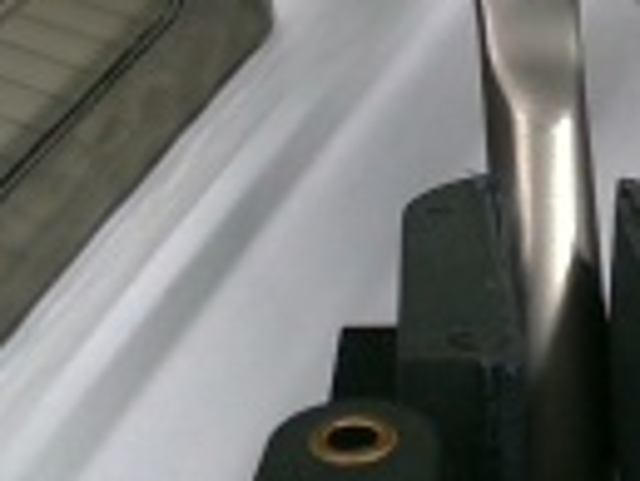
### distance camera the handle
It's about 0.094 m away.

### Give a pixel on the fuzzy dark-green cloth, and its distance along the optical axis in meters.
I can't find the fuzzy dark-green cloth in this picture.

